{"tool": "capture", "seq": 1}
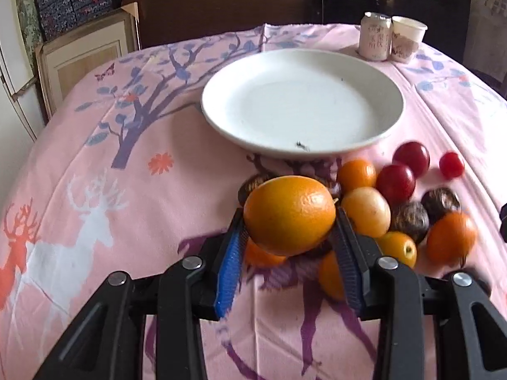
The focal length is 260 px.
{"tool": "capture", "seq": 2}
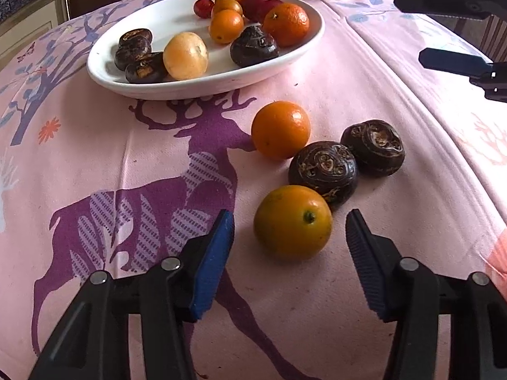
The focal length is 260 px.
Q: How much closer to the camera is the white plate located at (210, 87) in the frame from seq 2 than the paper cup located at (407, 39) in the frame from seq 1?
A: 0.252 metres
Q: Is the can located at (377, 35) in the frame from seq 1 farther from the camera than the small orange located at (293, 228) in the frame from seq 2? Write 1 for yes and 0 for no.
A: 1
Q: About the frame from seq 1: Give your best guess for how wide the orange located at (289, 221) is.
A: approximately 0.039 metres
